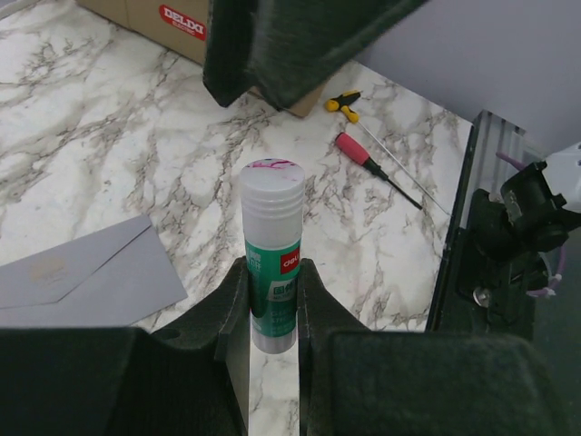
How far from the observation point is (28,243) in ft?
1.19

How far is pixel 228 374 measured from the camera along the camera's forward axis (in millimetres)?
70

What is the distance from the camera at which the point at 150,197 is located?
42.5cm

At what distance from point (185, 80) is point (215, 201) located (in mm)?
218

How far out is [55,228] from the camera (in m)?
0.38

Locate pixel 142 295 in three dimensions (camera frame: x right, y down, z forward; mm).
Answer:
(-156, 76, 366)

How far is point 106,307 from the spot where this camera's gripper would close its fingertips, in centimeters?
27.9

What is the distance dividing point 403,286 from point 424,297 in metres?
0.03

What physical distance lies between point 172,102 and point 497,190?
1.735 ft

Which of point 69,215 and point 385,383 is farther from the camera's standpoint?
point 69,215

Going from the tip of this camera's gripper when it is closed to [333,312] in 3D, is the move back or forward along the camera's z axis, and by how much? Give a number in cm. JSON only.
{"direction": "back", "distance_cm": 6.0}

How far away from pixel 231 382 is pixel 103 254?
356mm

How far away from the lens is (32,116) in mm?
438

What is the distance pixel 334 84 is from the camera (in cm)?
61.6

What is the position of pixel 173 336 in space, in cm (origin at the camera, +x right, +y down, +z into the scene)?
(-2.4, 2.3, 7.1)

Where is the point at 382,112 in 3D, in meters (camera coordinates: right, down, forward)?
(0.154, -0.191, 0.614)

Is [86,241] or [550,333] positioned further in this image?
[550,333]

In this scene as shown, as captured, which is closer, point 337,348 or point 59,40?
point 337,348

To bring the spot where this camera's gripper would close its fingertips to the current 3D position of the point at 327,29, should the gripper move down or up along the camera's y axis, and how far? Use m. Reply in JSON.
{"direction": "up", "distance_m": 0.060}

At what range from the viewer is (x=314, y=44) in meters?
0.08

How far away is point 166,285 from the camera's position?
0.38 m

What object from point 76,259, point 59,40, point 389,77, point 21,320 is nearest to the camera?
point 21,320

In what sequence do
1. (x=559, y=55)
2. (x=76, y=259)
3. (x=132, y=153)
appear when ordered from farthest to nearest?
1. (x=559, y=55)
2. (x=132, y=153)
3. (x=76, y=259)

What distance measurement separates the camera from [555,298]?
1.642 feet

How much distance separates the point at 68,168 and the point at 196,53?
0.830ft

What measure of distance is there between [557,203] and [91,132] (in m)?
0.55

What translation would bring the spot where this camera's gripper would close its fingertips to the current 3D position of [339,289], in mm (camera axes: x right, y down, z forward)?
(61, 62, 279)
